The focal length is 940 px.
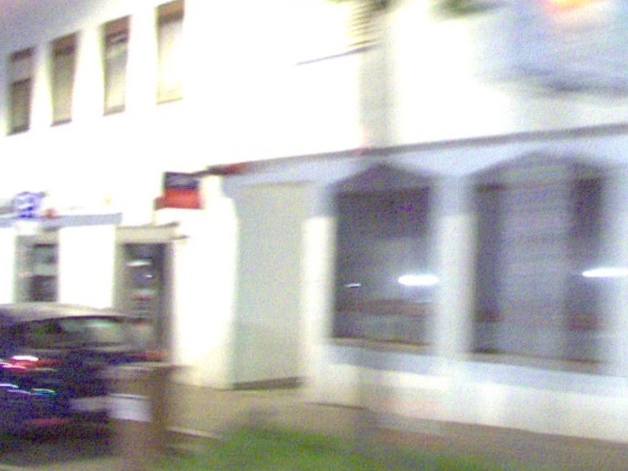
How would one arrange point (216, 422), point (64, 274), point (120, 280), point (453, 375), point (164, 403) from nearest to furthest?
point (164, 403) < point (453, 375) < point (216, 422) < point (120, 280) < point (64, 274)

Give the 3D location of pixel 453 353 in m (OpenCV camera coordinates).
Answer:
(1.56, 1.28, 10.34)

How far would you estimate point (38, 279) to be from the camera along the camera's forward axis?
772 inches

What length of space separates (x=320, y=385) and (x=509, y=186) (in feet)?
12.6

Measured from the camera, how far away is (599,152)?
8.93 meters

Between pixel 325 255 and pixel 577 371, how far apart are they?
167 inches

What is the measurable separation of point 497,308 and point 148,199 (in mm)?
7332

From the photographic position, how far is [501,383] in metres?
9.84

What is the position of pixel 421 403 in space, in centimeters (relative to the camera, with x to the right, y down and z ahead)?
(126, 189, 1079)

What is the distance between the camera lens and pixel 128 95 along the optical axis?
17151 millimetres

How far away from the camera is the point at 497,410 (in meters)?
9.86

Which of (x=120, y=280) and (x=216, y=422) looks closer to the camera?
(x=216, y=422)

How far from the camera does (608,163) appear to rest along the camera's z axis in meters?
8.81

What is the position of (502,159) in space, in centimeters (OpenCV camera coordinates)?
(204, -80, 998)

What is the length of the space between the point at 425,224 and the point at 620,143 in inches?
123

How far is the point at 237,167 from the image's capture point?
43.0 ft

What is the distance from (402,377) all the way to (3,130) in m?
12.5

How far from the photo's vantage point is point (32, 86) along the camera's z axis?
2120 centimetres

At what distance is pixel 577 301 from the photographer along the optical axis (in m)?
9.24

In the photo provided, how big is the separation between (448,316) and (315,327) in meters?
4.79

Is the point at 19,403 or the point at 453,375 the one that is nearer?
the point at 19,403

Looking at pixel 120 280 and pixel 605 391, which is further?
pixel 120 280

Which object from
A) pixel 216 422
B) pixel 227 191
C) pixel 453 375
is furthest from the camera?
pixel 227 191
